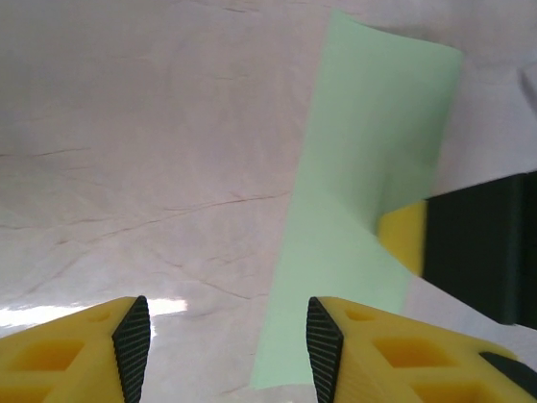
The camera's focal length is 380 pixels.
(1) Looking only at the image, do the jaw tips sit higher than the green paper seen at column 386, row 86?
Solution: no
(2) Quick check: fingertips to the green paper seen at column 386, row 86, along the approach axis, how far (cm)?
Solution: approx. 14.3 centimetres
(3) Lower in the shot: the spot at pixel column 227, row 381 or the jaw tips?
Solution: the spot at pixel column 227, row 381
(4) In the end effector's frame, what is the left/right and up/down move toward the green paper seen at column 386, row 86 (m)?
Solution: 0.091 metres right, 0.024 metres up
